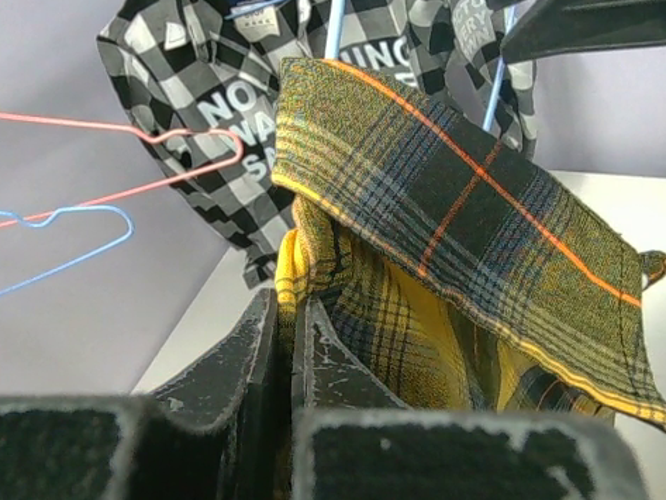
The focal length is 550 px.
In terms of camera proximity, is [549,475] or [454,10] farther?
[454,10]

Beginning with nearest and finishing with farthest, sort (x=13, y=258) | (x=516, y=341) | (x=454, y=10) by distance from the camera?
(x=516, y=341) → (x=454, y=10) → (x=13, y=258)

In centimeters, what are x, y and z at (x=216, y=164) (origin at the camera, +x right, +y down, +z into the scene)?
(-14.8, -10.9, 69.1)

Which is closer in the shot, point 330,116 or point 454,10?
point 330,116

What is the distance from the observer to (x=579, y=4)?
256 millimetres

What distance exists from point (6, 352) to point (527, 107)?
708 mm

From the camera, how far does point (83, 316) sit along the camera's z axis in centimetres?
75.0

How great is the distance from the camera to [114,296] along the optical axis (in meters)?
0.790

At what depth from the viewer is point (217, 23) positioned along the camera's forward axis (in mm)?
577

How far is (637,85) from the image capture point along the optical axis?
0.714 metres

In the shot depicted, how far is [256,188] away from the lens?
2.356 feet

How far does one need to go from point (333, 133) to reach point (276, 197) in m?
0.591

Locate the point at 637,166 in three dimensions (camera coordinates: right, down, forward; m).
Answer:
(0.443, -0.121, 0.811)

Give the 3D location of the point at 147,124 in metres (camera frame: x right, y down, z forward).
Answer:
(-0.236, -0.159, 0.687)

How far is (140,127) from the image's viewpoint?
686 mm

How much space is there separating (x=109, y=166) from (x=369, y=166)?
2.231 ft

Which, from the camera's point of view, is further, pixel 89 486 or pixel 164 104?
pixel 164 104

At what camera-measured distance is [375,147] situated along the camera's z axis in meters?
0.152

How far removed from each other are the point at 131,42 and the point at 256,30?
0.465 feet

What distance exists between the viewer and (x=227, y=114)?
26.12 inches

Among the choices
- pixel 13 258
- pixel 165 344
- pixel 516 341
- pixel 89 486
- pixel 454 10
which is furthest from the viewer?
pixel 165 344

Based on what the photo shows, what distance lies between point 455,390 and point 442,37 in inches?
21.91

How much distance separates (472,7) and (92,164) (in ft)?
1.678
